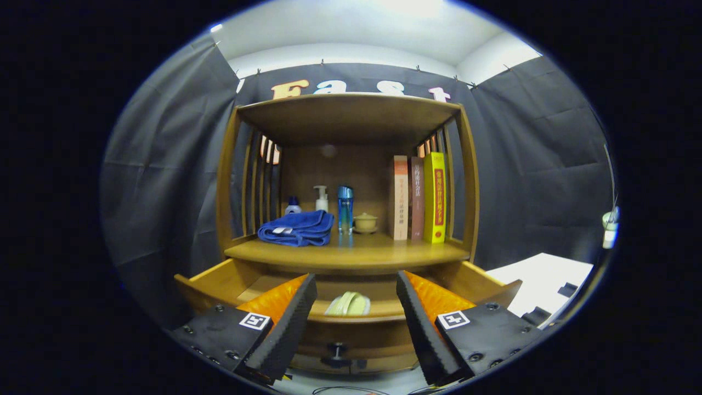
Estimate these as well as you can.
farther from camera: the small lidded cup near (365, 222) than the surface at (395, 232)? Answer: yes
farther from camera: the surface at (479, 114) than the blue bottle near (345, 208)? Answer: yes
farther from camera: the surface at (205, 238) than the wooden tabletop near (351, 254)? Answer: yes
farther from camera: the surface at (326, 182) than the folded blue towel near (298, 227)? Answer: yes
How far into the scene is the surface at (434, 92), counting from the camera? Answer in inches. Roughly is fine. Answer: The surface at (434, 92) sits about 40 in away.
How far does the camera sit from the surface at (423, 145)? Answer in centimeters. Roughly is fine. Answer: 62 cm or so.
